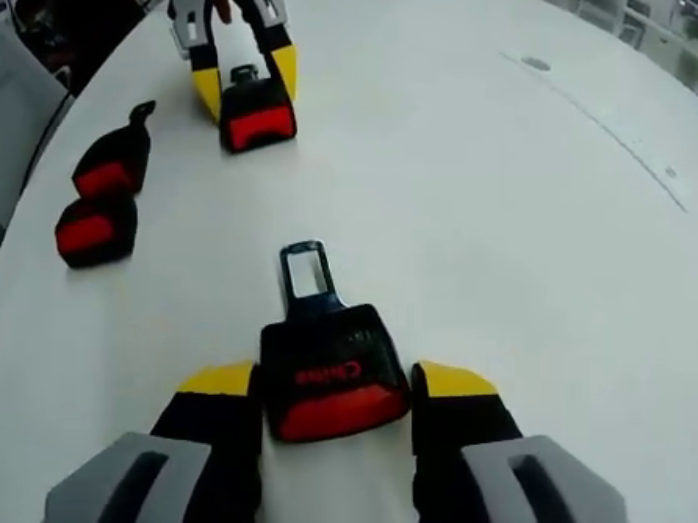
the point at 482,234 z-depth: 18.6cm
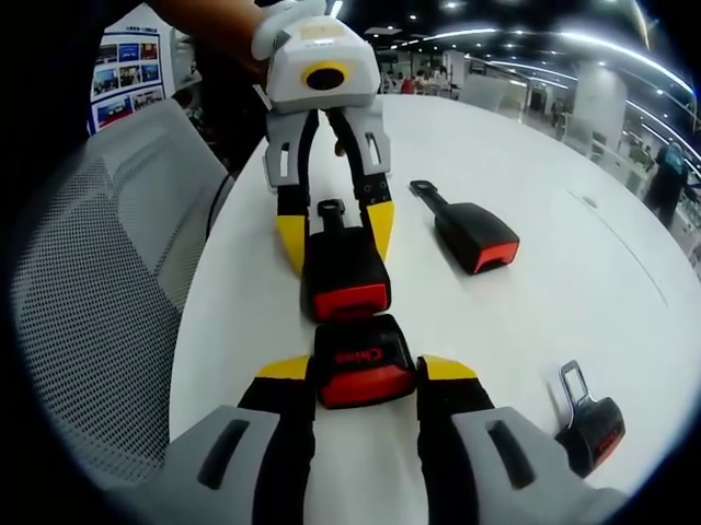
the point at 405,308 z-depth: 16.6cm
